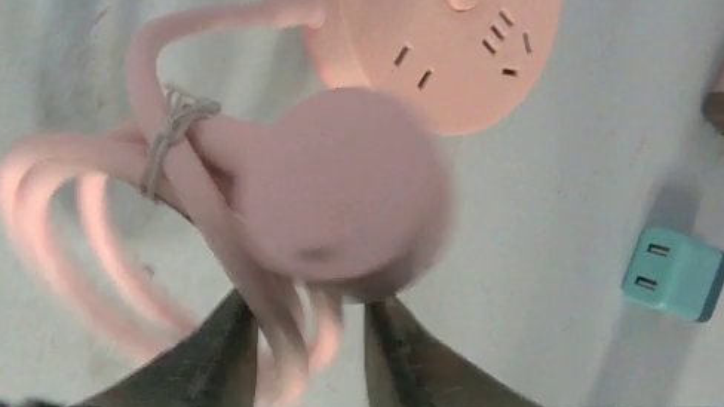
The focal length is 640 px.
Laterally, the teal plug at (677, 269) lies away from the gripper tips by 0.183 meters to the right.
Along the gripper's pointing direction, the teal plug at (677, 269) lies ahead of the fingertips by 0.103 meters.
